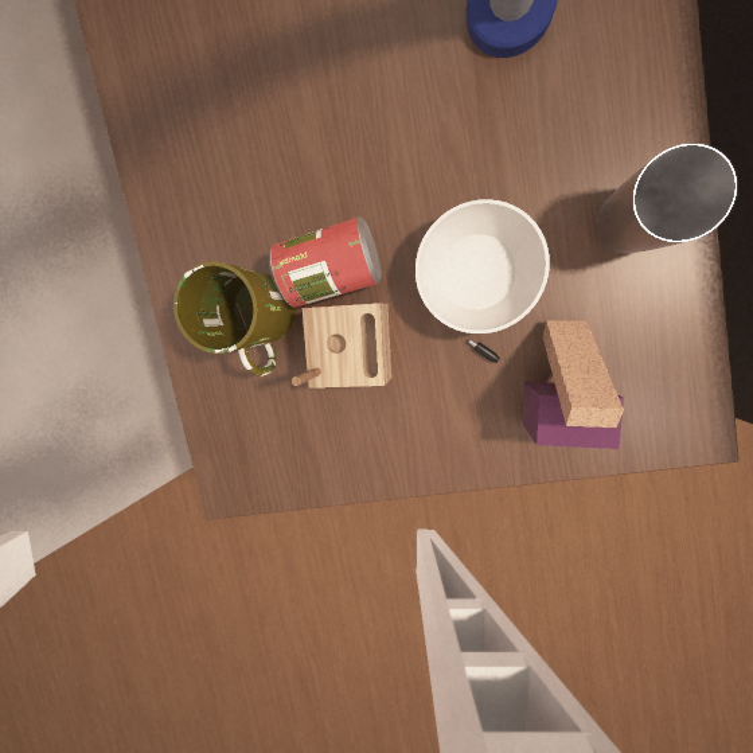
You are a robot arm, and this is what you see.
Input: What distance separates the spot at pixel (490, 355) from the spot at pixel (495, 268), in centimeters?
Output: 10
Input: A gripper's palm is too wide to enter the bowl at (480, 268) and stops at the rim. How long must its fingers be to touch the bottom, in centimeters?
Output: 5
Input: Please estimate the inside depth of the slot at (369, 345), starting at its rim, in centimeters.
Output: 3
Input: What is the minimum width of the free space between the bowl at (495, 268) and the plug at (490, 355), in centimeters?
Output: 3
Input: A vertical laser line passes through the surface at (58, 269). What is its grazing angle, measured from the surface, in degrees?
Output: 0
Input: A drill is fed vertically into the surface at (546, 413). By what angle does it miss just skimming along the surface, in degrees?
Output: 89
